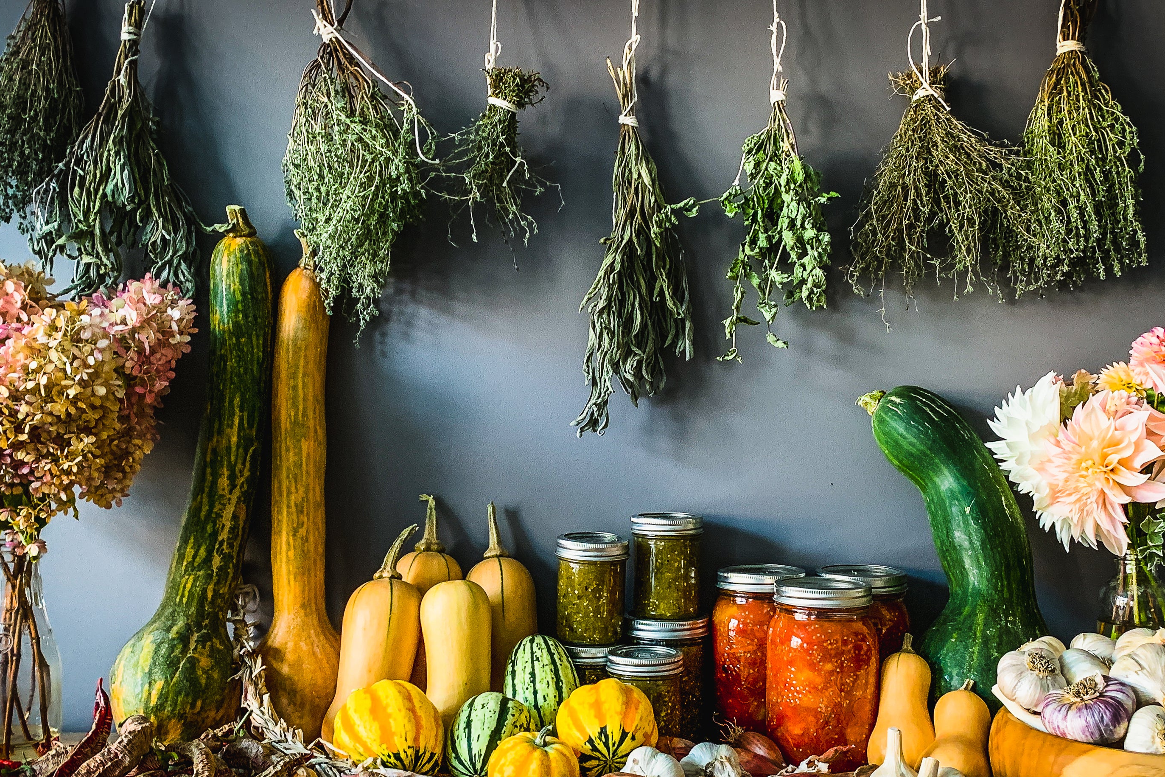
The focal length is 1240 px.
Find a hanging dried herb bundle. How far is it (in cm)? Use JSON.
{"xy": [636, 271], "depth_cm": 129.9}
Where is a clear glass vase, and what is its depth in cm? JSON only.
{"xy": [11, 663], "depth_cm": 122.2}
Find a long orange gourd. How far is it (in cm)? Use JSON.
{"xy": [301, 509], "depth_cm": 131.9}
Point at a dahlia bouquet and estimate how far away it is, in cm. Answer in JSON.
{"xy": [1151, 449], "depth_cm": 113.9}
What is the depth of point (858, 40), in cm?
135.6
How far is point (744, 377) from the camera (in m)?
1.38
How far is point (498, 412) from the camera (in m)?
1.38
